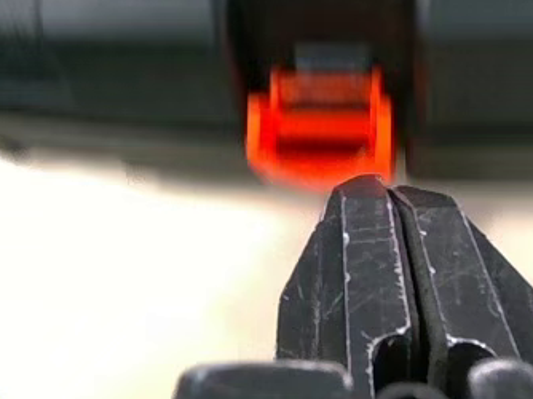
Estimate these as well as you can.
Q: 7 centimeters of clearance, enough for the orange latch at x=319, y=128?
[a] Yes [b] No
A: [a] Yes
Q: From this vantage point, how far off is the orange latch at x=319, y=128?
[a] 12.8 centimeters [b] 23.2 centimeters
A: [a] 12.8 centimeters
